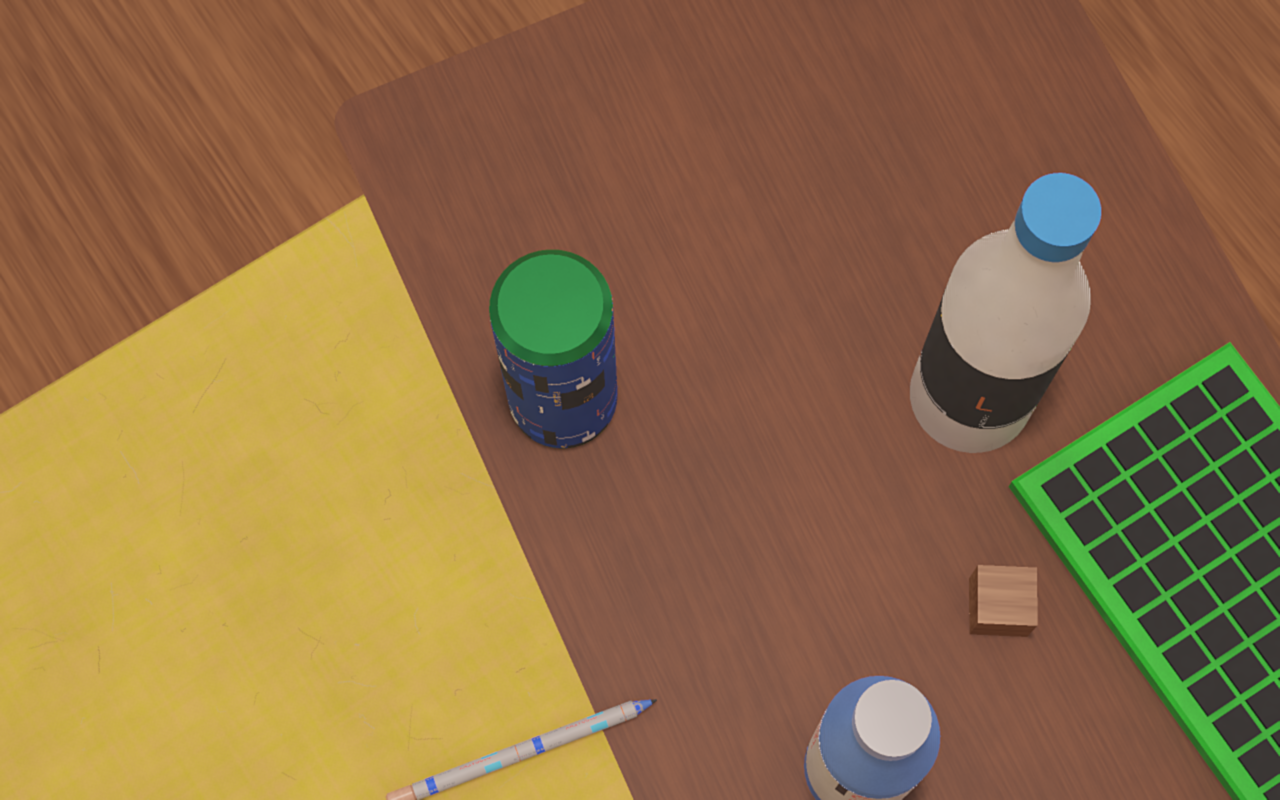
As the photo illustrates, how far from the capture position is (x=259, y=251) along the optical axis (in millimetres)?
1675

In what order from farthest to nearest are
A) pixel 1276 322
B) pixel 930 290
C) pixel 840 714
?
pixel 1276 322
pixel 930 290
pixel 840 714

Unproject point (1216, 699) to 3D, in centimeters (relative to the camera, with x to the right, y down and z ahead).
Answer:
(26.4, 13.7, 93.8)

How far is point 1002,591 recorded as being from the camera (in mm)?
944

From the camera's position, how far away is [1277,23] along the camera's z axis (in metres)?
1.732

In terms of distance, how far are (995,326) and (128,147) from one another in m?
1.044

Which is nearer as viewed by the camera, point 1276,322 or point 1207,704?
point 1207,704

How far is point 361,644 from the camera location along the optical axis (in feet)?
3.169

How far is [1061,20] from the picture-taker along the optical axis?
1062 millimetres

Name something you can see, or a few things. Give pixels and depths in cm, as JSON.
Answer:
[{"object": "pen", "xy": [520, 751], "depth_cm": 94.2}, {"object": "bottle", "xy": [1007, 320], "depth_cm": 84.2}]

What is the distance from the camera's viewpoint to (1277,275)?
1664mm

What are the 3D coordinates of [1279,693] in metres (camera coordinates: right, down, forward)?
(0.293, 0.134, 0.939)

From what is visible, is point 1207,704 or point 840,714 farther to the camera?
point 1207,704

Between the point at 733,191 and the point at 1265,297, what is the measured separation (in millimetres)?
775

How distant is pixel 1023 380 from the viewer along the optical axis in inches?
34.85

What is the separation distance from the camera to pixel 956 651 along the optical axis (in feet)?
3.159

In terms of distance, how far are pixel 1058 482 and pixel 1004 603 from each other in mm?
68

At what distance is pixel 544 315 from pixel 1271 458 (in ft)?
1.182
